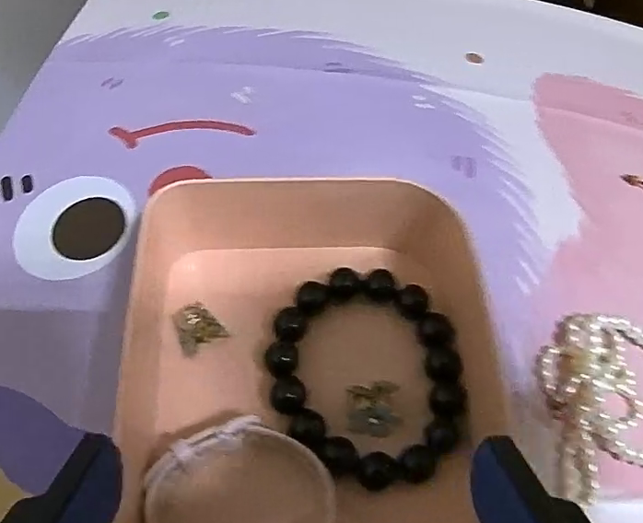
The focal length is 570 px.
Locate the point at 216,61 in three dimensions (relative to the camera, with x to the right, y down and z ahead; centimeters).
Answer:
(-6.7, -13.1, 35.1)

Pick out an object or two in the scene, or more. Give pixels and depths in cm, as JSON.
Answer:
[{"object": "table", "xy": [293, 42], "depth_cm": 36.7}, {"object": "pink tray", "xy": [146, 319], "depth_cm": 20.4}]

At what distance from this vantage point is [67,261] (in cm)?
25.5

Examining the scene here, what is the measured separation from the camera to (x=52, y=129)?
310 mm

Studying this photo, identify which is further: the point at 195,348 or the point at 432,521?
the point at 195,348

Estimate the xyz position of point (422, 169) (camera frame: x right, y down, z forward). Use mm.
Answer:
(55, -50, 302)

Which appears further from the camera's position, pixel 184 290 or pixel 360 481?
pixel 184 290

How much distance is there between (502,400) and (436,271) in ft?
0.25

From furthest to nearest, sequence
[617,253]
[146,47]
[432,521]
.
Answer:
[146,47]
[617,253]
[432,521]

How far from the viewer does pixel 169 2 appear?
0.40 meters

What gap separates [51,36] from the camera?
3.833 feet

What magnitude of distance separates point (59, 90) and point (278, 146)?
157 millimetres

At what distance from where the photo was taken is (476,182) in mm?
299

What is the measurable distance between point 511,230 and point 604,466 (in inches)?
4.97

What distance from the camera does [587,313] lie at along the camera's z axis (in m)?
0.25

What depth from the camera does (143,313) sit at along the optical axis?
20.1 cm

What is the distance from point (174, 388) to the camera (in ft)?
0.72
